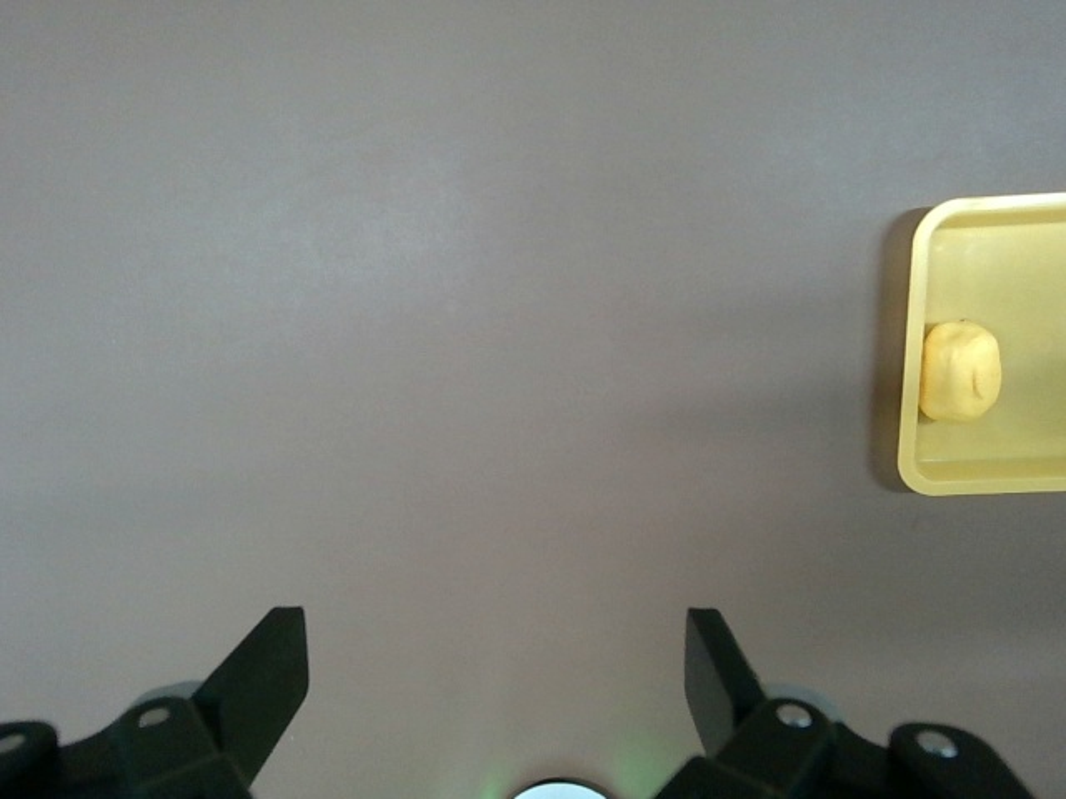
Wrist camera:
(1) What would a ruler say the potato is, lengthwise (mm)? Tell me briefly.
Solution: Best guess, 88 mm.
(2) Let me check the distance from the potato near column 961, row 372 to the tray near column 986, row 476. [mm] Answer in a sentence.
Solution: The distance is about 117 mm.
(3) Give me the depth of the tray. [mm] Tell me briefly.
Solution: 590 mm, roughly.
